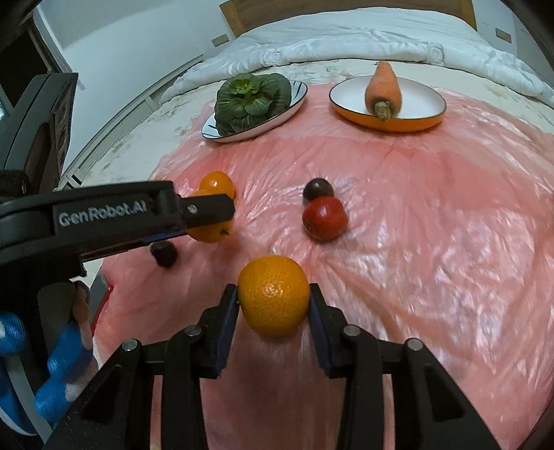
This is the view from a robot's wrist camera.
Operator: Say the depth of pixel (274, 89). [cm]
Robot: Around 25 centimeters.
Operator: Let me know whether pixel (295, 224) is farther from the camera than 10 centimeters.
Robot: Yep
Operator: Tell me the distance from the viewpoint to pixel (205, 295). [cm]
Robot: Its depth is about 17 centimeters.
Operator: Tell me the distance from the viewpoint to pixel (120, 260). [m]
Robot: Depth: 0.22 meters.
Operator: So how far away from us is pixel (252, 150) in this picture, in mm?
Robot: Roughly 265 millimeters from the viewpoint.
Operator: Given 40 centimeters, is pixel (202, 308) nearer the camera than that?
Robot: Yep
